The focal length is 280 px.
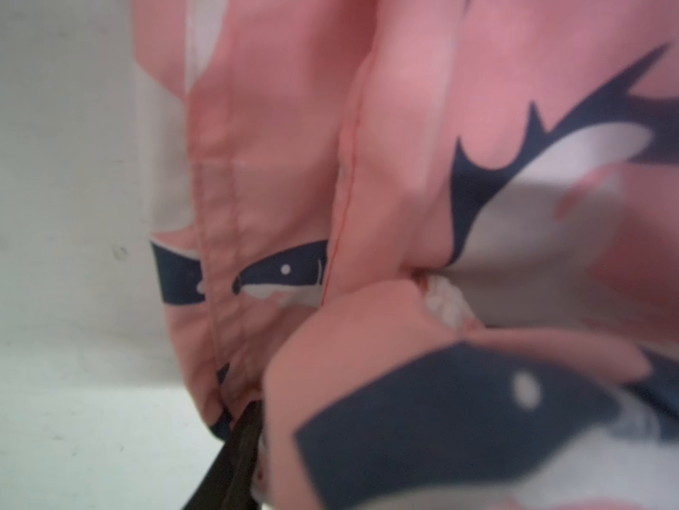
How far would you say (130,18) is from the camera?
0.184 feet

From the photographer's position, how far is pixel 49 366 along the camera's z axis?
84mm

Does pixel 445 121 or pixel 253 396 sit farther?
pixel 253 396

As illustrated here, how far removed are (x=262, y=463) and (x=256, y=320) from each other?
0.116 feet

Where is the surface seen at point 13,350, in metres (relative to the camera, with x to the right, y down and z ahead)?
(-0.102, 0.028, 0.079)

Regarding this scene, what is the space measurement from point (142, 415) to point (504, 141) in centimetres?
13.9

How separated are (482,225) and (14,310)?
135mm

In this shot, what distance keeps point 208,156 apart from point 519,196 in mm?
77

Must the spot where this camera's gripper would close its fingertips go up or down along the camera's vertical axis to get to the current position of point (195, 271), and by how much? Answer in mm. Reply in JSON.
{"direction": "up", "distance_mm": 45}

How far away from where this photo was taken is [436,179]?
0.238 ft

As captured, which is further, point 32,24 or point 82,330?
point 82,330

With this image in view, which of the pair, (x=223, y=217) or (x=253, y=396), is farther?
(x=253, y=396)

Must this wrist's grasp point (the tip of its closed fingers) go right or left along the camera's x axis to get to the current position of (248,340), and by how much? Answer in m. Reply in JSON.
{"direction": "left", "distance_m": 0.018}

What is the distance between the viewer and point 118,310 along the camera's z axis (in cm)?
8.1

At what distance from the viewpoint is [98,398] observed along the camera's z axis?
0.300ft

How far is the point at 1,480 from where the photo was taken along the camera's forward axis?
0.10 m

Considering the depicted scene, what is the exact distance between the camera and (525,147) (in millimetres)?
73

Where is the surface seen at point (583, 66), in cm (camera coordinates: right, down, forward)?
(5.4, -3.9, 6.8)

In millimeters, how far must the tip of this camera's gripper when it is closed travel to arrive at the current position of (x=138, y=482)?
83

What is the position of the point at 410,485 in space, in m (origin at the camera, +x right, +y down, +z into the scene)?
(0.011, 0.035, 0.048)

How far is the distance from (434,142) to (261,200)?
0.04 metres

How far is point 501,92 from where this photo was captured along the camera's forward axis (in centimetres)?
6.8

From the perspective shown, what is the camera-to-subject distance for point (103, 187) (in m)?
0.07

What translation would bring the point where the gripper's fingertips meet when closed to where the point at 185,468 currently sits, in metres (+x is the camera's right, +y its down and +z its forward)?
(-0.054, 0.032, 0.016)

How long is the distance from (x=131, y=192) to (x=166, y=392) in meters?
0.07
